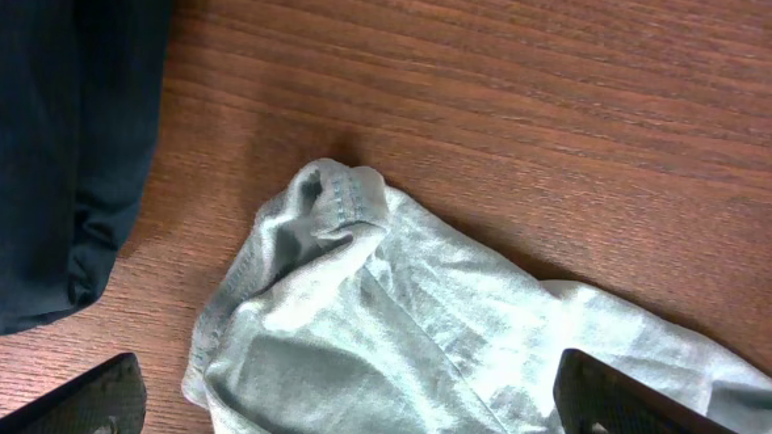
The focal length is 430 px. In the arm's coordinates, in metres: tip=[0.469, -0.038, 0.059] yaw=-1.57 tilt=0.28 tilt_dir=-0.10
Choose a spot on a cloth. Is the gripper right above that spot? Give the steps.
Cloth: at (380, 340)
Spot straight below the gripper: (347, 288)
Error right in the picture ≈ 0.013 m
Error up in the picture ≈ -0.022 m
Picture right, in the arm's axes = (cos(yaw), sin(yaw)) = (cos(-1.57), sin(-1.57)) = (0.001, -1.000)
Picture up, in the arm's axes = (-sin(yaw), cos(yaw)) = (1.000, 0.001)
Move = error right × picture right + error up × picture up = 0.013 × (0.001, -1.000) + (-0.022) × (1.000, 0.001) = (-0.022, -0.013) m
Target = tip + move = (0.469, -0.038) + (-0.022, -0.013) = (0.447, -0.051) m
Distance to move = √((-0.022)² + (-0.013)²) = 0.026 m
Lined up (within 0.02 m)? 0.026 ≥ 0.02, so no
